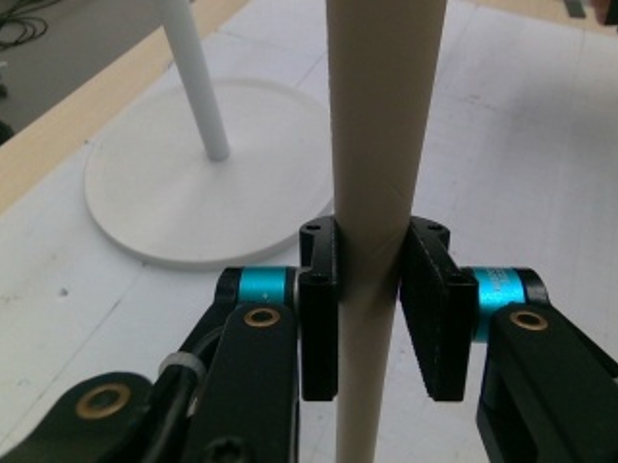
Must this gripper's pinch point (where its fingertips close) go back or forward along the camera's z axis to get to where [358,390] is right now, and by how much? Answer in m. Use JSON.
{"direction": "forward", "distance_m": 0.027}

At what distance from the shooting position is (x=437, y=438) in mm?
231

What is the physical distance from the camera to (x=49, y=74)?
154.3 cm

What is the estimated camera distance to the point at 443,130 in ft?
1.239

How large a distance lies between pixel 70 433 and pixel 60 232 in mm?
312

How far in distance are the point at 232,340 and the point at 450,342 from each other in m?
0.039

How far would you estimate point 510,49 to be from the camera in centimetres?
45.4

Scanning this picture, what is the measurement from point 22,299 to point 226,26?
0.356m

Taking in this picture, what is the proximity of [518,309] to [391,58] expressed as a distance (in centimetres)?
4.6

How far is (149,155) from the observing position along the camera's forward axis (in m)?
0.350

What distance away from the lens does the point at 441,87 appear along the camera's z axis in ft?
1.359

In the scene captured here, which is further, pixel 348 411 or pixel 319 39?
pixel 319 39

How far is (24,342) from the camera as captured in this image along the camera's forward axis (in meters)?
0.270

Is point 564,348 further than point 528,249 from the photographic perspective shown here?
No

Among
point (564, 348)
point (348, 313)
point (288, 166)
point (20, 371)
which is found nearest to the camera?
point (564, 348)

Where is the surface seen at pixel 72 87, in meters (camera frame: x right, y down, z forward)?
(-0.820, -0.500, 1.492)

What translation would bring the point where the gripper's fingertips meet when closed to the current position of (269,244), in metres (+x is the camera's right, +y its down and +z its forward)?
(-0.043, 0.001, 0.183)

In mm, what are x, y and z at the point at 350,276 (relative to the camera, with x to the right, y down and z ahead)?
(10, 11, 99)

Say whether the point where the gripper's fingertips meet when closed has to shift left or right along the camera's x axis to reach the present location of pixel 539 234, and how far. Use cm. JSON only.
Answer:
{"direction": "right", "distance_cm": 16.0}

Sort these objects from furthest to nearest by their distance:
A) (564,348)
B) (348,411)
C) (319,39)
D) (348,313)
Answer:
(319,39) > (348,411) > (348,313) > (564,348)

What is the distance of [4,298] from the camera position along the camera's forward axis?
28.9 cm

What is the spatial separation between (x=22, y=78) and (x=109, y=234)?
1600mm

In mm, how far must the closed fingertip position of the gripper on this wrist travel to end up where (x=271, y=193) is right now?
217

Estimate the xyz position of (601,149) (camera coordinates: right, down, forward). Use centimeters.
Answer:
(26.2, -7.4, 35.9)

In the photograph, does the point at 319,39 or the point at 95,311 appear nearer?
the point at 95,311

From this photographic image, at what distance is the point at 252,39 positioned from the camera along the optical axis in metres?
0.467

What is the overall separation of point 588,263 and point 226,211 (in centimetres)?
26.7
